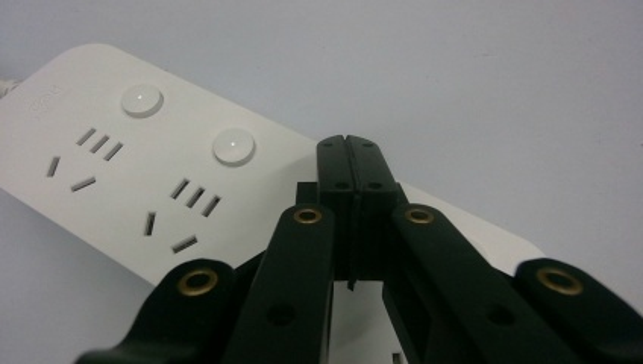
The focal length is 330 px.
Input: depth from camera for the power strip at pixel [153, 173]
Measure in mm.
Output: Close to 111 millimetres.
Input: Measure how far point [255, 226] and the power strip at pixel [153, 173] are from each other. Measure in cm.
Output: About 4.0 centimetres.
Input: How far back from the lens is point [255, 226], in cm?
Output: Its depth is about 10.4 centimetres.
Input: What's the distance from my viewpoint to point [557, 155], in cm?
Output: 15.8 centimetres.
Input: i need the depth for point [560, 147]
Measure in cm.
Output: 16.1 centimetres or so.
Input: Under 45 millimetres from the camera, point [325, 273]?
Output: No
